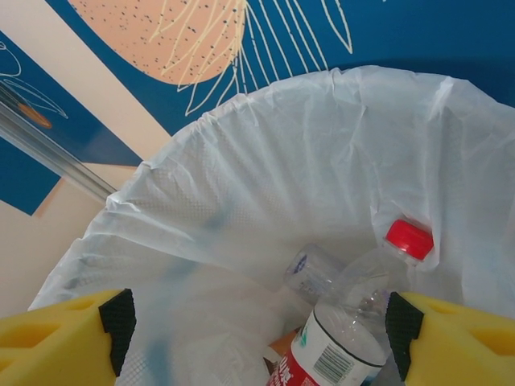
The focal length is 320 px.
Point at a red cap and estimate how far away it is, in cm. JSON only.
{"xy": [409, 238], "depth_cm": 23.1}
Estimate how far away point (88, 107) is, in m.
0.431
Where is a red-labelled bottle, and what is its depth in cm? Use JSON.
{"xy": [334, 354], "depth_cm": 23.3}
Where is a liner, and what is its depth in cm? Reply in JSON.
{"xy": [265, 161], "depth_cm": 25.2}
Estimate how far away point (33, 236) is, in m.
0.647
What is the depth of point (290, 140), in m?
0.235
